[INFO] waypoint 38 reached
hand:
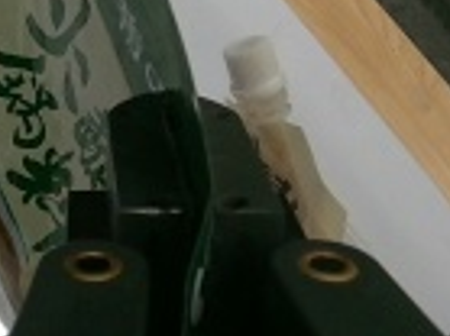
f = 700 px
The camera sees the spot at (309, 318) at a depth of 6.8 cm.
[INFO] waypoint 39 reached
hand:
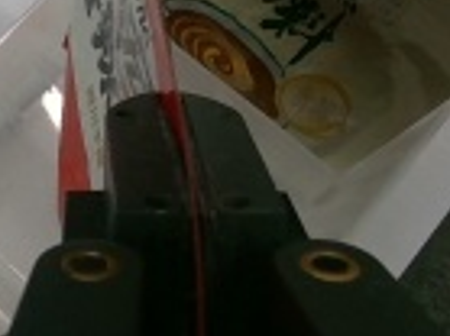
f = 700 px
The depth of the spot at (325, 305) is 7.0 cm.
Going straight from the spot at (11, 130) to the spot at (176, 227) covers 24.5 cm.
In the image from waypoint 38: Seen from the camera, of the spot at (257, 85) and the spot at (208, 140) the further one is the spot at (257, 85).
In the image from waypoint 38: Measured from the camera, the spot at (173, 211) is 8.3 cm away.
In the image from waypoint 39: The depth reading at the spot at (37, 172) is 30.7 cm.
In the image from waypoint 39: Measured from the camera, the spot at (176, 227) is 8.4 cm away.
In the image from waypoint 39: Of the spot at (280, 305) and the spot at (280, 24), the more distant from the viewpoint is the spot at (280, 24).
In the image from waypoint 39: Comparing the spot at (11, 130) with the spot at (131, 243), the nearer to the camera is the spot at (131, 243).
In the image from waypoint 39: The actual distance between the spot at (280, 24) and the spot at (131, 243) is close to 19.0 cm.
